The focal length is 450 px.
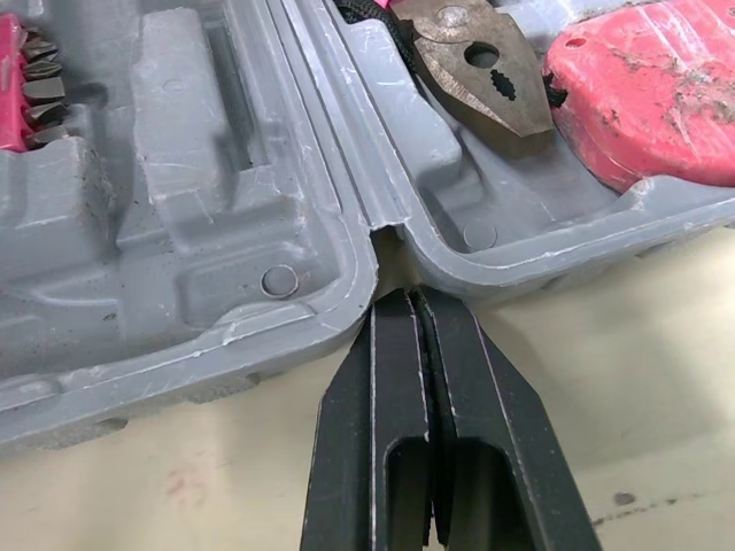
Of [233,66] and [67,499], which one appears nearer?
[67,499]

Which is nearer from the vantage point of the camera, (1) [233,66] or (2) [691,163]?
(2) [691,163]

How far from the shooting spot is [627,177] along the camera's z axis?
4.08 inches

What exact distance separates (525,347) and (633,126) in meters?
0.05

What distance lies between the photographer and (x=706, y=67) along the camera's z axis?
108 millimetres

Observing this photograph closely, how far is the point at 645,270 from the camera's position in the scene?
4.17 inches

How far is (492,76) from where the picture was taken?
106 mm

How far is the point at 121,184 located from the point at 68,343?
38 mm

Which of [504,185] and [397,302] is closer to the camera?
[397,302]

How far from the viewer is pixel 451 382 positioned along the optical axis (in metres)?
0.07

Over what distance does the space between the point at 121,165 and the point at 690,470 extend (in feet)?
0.46

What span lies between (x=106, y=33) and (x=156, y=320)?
3.74 inches

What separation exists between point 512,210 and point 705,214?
38 mm

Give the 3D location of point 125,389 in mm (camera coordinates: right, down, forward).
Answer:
(-39, 19, 71)

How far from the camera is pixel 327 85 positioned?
0.11 meters

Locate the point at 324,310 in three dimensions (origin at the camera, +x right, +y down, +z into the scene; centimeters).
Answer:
(-0.8, 0.7, 7.7)

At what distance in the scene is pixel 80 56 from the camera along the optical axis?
0.13 metres

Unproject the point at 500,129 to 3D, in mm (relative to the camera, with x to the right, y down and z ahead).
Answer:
(30, -32, 102)

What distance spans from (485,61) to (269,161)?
0.195 feet

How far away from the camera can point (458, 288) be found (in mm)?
86

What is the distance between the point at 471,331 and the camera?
7.8 cm
